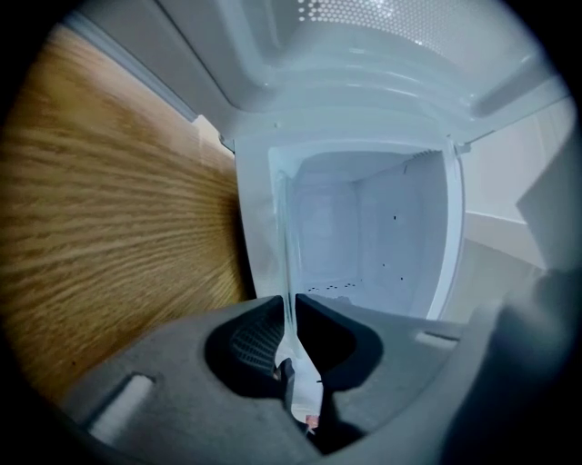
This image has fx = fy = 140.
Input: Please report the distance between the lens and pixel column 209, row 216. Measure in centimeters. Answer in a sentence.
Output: Seen from the camera, pixel column 209, row 216 lies at a depth of 9.6cm.
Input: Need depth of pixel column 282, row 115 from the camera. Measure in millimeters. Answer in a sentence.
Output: In camera coordinates, pixel column 282, row 115 has a depth of 67mm.
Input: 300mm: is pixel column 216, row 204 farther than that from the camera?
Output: No.
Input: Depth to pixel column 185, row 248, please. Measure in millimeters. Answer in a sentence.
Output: From the lens, pixel column 185, row 248 is about 70mm away.
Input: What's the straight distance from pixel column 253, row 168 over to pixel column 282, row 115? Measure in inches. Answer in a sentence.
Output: The distance of pixel column 253, row 168 from pixel column 282, row 115 is about 1.7in.
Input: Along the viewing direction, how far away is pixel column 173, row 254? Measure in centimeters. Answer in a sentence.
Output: The z-distance from the camera to pixel column 173, row 254 is 6.0cm.
